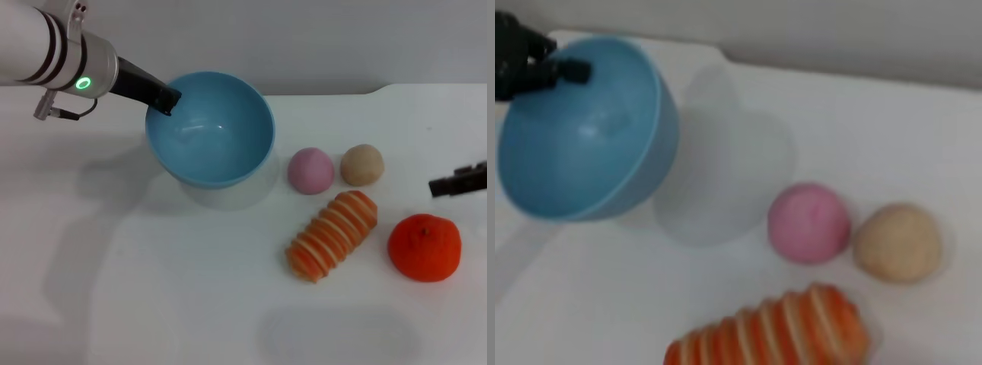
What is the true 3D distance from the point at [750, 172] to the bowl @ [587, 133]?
Best guess: 18.3 centimetres.
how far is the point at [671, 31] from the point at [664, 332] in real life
41.9 centimetres
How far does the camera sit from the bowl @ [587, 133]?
It's 48.9 centimetres away.
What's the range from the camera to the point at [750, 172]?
Estimated at 53.2 centimetres.
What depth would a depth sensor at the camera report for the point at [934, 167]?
It's about 46.5 centimetres away.
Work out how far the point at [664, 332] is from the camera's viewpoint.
The depth is 46.9 centimetres.
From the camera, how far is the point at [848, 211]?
Estimated at 47.5 centimetres.
